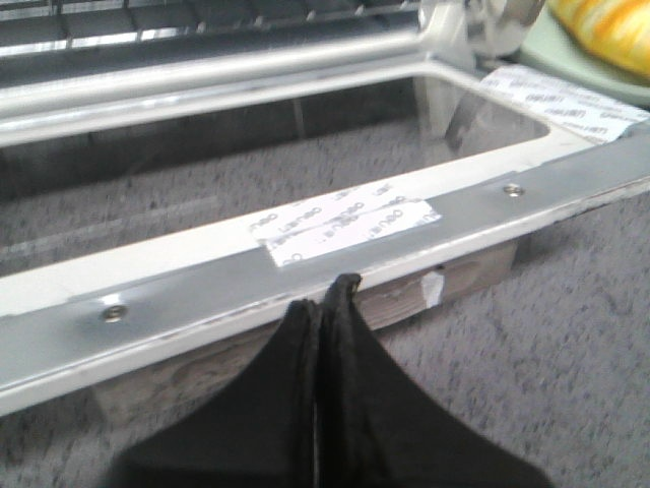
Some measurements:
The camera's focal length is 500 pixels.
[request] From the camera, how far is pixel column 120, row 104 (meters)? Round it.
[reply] 0.24
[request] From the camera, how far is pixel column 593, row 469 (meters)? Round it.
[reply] 0.19
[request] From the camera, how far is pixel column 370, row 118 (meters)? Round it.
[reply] 0.30
